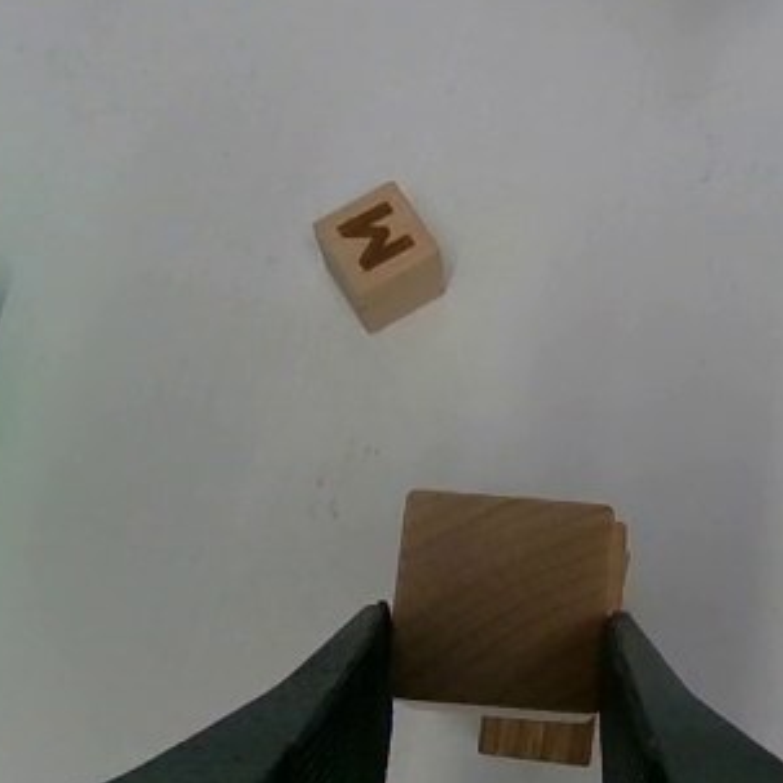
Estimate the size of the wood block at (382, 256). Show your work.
True size: about 3.8 cm
Endpoints: (352, 203), (413, 309)
Apparent size = sqrt((413 - 352)^2 + (309 - 203)^2) = 122 px
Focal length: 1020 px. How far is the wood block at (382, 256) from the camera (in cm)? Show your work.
Distance from the camera = focal length * true size / apparent size = 1020 * 3.8 / 122 = 31.8 cm
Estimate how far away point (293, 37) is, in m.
0.363
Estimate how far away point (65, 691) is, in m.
0.305
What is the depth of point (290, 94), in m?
0.357
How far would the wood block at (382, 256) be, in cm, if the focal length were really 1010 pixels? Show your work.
Distance from the camera = focal length * true size / apparent size = 1010 * 3.8 / 122 = 31.5 cm
